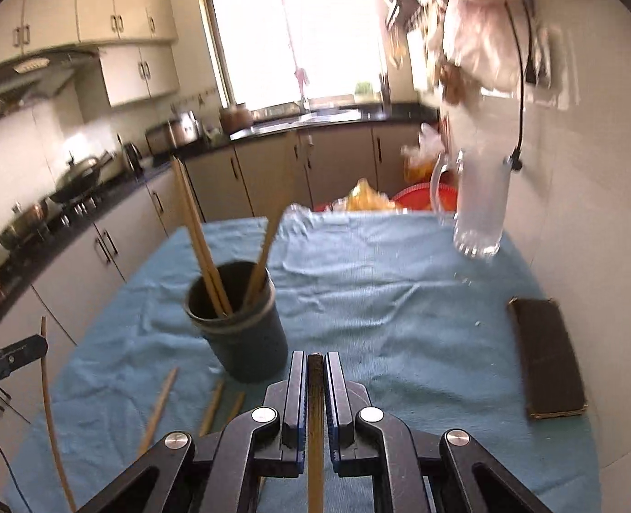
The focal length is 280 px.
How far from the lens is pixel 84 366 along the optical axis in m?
0.291

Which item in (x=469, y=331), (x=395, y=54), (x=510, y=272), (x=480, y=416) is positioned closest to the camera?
(x=480, y=416)

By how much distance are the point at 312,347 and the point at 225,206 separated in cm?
152.3

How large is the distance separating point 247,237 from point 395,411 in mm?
406

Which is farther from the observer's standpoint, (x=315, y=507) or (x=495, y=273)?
(x=495, y=273)

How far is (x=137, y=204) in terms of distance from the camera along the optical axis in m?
1.152

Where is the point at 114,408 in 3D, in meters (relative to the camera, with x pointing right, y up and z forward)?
(-0.243, -0.176, 0.236)

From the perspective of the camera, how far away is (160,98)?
1.714m

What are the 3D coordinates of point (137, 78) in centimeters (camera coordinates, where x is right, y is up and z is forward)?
(-112.0, 118.7, 126.3)

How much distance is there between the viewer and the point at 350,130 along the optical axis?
4.221 ft

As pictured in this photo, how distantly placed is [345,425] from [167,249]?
591 mm

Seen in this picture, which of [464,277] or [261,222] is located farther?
[261,222]

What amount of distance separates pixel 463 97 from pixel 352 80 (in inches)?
44.44

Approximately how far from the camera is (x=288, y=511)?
5.87 inches

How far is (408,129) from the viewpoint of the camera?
122.2 centimetres

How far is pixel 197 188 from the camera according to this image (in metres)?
1.601

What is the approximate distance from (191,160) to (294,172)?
631 mm

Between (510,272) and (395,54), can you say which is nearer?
(510,272)

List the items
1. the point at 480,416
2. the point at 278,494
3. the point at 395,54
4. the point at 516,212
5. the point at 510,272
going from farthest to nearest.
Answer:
the point at 395,54, the point at 516,212, the point at 510,272, the point at 480,416, the point at 278,494

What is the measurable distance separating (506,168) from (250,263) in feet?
1.147

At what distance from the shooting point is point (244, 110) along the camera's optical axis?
5.420 feet

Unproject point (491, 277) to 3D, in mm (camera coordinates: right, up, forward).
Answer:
(246, -23, 336)

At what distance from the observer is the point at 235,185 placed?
155.7 cm
